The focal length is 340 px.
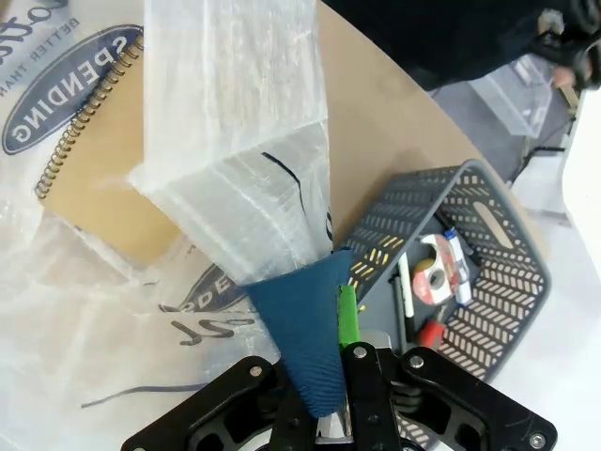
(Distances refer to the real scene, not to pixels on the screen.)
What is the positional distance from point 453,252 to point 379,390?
1.167 feet

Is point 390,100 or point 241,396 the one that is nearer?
point 241,396

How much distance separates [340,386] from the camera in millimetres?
87

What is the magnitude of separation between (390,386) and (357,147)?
310 mm

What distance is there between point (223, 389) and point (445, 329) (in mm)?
394

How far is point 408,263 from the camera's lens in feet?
1.260

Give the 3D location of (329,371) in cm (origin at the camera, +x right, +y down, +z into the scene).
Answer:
(0.9, 3.7, 8.9)

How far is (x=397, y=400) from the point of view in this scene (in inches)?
3.65

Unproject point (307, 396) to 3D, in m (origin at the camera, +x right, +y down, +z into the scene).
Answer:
(0.003, 0.041, 0.081)

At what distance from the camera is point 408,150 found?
14.76 inches

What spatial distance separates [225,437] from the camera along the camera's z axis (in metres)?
0.083

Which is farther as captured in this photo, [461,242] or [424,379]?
[461,242]

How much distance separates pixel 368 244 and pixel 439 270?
0.135 meters

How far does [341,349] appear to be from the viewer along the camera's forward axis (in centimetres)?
10.2

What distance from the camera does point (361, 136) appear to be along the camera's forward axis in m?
0.363

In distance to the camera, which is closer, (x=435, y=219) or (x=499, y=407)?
(x=499, y=407)

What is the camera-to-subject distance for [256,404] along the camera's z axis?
90mm

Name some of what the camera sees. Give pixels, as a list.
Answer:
- spiral notebook (104, 188)
